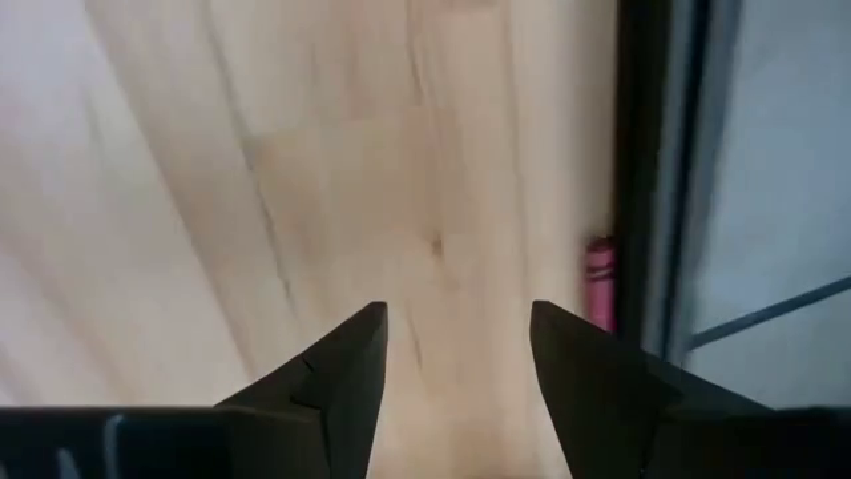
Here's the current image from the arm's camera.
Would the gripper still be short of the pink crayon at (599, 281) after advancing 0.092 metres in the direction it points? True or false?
false
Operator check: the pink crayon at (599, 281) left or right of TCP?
Right, no doubt.
